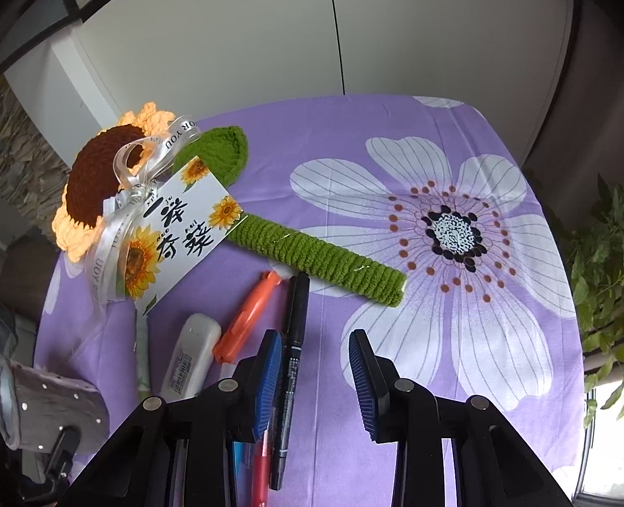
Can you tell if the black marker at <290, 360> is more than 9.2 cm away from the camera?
Yes.

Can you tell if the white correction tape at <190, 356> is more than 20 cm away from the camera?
No.

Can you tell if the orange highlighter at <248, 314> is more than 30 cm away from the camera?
No.

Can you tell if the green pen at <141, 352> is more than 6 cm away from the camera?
Yes.

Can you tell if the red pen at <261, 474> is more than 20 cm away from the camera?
No.

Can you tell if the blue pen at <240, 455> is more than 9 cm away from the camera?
Yes.

